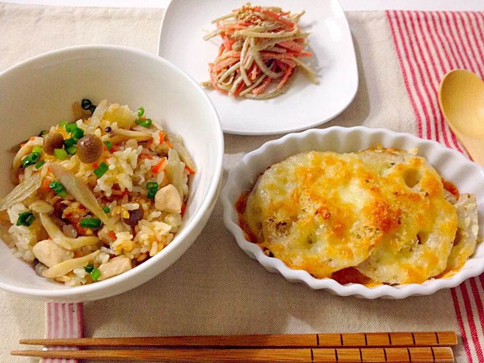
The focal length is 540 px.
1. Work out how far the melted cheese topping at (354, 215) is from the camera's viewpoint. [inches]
12 in.
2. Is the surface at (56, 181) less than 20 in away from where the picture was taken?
Yes.
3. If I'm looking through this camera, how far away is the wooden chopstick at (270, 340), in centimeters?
28 cm.
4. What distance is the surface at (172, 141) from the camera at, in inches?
12 in.
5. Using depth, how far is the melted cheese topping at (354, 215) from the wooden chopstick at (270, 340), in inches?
3 in.
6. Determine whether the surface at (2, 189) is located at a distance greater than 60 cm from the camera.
No.
